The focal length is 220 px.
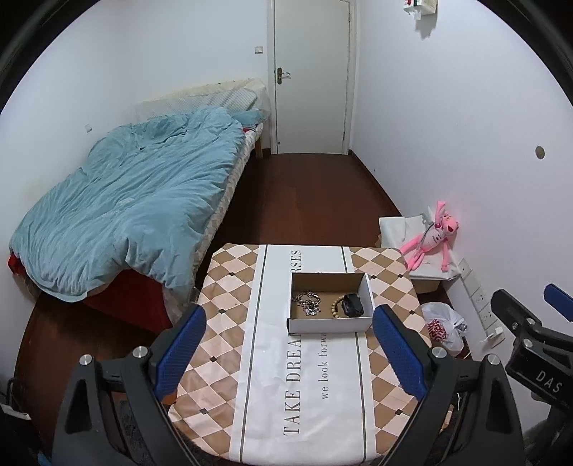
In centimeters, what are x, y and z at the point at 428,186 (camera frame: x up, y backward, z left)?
(33.3, -105.7, -81.7)

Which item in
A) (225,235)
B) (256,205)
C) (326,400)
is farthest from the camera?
(256,205)

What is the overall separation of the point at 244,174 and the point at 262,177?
0.213 meters

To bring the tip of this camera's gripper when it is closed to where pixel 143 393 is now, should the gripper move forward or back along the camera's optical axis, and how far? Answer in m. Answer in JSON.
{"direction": "back", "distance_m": 0.083}

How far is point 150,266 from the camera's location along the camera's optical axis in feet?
1.586

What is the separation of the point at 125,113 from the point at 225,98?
139.8cm

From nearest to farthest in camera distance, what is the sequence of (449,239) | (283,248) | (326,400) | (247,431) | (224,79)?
(247,431) < (326,400) < (283,248) < (449,239) < (224,79)

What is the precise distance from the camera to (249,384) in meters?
0.368

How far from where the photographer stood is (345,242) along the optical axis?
4.480ft

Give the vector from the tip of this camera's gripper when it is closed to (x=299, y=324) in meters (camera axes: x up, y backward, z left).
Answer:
(-0.126, -0.291, -0.024)

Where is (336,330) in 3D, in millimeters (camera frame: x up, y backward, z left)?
(-189, -445, -107)

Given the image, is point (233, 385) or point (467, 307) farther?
point (467, 307)

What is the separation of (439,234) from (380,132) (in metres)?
1.151

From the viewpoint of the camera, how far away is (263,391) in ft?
1.173

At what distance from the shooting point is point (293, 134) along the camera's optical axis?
232.4 cm

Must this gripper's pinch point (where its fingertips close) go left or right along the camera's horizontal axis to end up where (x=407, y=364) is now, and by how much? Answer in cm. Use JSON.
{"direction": "right", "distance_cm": 5.0}

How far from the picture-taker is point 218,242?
53.26 inches

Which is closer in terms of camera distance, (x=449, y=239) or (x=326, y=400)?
(x=326, y=400)

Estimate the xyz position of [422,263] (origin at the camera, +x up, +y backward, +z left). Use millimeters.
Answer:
(-96, -926, -659)

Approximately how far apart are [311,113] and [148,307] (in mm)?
2382

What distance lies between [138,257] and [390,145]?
1.743 metres

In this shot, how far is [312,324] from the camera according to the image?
0.422 metres

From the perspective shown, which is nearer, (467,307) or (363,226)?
(467,307)

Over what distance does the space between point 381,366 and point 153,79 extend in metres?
3.070

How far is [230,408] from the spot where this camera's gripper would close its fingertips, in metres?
0.361

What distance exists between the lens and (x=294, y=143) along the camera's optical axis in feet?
7.869

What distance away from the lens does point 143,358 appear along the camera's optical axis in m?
0.064
